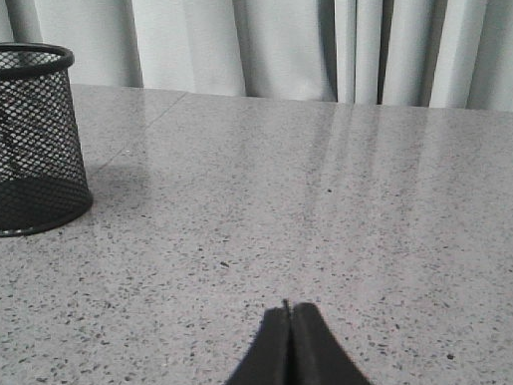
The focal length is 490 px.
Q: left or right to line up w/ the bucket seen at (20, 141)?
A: left
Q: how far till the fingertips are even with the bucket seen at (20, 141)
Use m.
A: 0.169 metres
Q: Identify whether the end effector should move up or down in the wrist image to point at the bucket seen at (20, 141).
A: up
